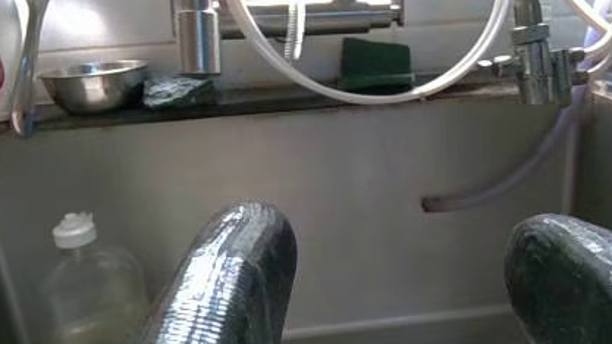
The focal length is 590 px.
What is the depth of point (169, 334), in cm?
6.1
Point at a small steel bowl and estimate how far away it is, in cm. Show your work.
Location: (85, 88)
Endpoints: (50, 95), (146, 79)
Size in the image = √((146 - 50)² + (95 - 79)²) = 97 px
Actual size ≈ 7.3 cm
Distance = focal length · actual size / size in the image = 590 · 7.3 / 97 = 44.4 cm
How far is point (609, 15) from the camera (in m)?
0.506
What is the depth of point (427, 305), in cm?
56.2
